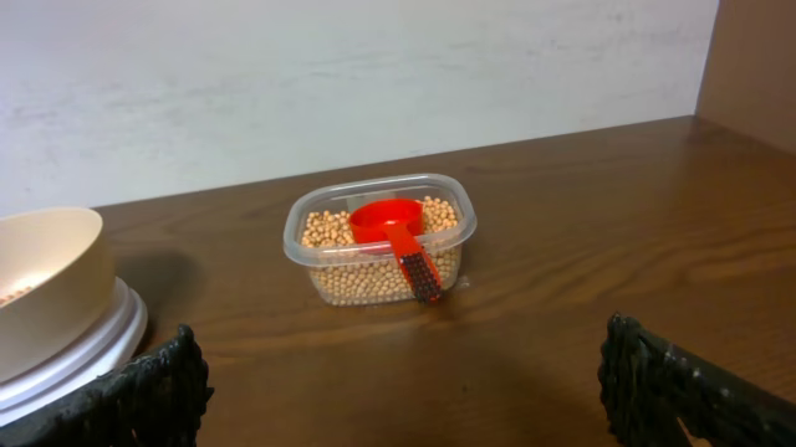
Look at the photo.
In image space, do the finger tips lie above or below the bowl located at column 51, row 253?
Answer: In the image, the finger tips are below the bowl located at column 51, row 253.
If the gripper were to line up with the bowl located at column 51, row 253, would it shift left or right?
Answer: left
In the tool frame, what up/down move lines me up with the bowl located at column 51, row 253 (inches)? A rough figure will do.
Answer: The TCP, moving up or down in the end effector's frame to center on the bowl located at column 51, row 253, needs to go 4 in down.
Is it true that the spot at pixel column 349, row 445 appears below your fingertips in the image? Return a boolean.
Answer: True.
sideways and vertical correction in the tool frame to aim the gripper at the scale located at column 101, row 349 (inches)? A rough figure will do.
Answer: The gripper should go 9 in to the left and 6 in down.
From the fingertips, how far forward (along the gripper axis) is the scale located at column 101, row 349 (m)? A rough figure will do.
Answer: Close to 0.16 m.
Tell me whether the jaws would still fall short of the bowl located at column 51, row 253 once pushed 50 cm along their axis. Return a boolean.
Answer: False
